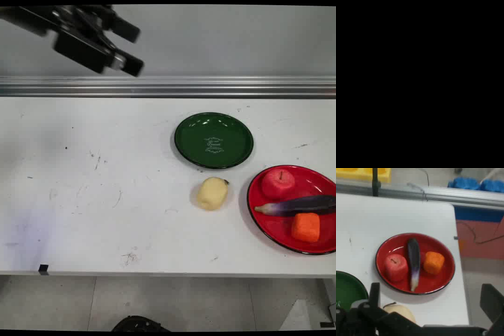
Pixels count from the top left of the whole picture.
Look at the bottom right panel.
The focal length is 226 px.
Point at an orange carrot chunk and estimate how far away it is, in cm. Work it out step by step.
Position in the image: (433, 262)
Endpoints: (430, 273), (436, 252)
Span in pixels = sqrt((436 - 430)^2 + (273 - 252)^2) = 22 px
Real span: about 6.7 cm
Distance = focal length * real span / span in pixels = 226 * 6.7 / 22 = 68.8 cm
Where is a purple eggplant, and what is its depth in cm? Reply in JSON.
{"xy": [413, 262], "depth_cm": 69.0}
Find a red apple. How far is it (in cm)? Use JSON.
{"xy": [396, 267], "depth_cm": 63.1}
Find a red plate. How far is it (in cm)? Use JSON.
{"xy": [436, 282], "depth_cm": 67.4}
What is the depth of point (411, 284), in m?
0.652
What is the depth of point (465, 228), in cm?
134.7
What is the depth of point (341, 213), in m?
0.884
